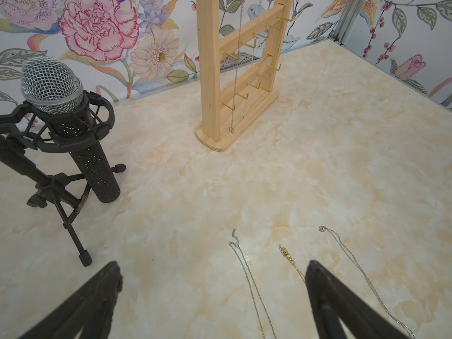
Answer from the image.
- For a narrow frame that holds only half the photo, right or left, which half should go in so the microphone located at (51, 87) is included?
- Left
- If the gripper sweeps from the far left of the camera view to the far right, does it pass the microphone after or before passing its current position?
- Before
